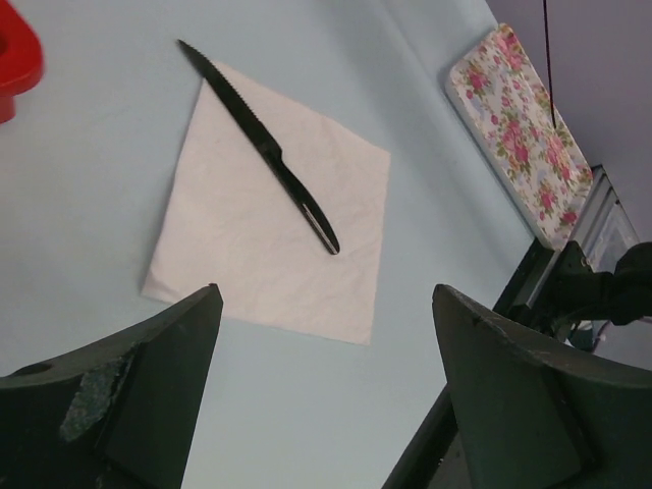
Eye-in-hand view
Q: How far from pixel x=305, y=217 is pixel x=414, y=312?
A: 328 mm B: 151 mm
A: B
Q: camera to pixel x=340, y=434 distance pls
A: 1396 mm B: 683 mm C: 334 mm
A: C
Q: Compared with pixel x=414, y=312, is pixel x=245, y=356 farther from the camera?
A: Yes B: No
A: B
